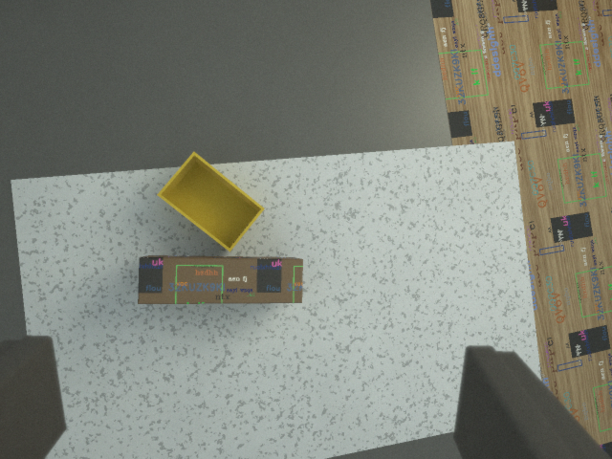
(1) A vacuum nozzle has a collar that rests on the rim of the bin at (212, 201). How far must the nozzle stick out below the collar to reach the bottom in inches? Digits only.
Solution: 1.1
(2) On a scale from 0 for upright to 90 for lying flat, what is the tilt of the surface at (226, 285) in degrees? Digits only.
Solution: 90
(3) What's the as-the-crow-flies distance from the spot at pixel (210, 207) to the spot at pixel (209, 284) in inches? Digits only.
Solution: 2.9
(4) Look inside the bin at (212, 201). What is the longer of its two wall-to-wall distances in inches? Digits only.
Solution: 2.5
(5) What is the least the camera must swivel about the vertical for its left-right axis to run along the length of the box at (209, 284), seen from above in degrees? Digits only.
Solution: 1
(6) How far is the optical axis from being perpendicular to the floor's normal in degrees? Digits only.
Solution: 79
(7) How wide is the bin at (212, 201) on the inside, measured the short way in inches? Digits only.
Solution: 1.5
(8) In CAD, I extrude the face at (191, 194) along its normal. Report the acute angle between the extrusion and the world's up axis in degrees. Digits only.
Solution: 0
